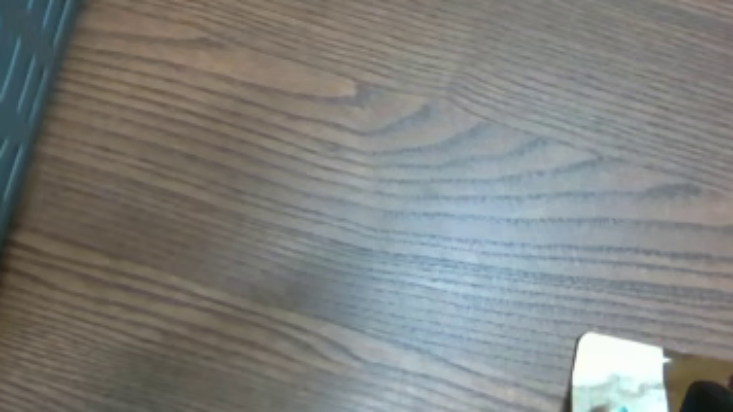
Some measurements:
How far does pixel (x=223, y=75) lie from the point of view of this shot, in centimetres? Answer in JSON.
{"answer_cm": 34.3}
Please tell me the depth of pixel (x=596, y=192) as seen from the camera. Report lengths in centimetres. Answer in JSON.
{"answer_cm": 35.9}
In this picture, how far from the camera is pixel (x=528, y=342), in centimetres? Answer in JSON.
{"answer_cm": 34.8}
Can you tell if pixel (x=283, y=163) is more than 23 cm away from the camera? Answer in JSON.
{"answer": true}
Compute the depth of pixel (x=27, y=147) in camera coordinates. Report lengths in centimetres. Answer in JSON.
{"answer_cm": 29.6}
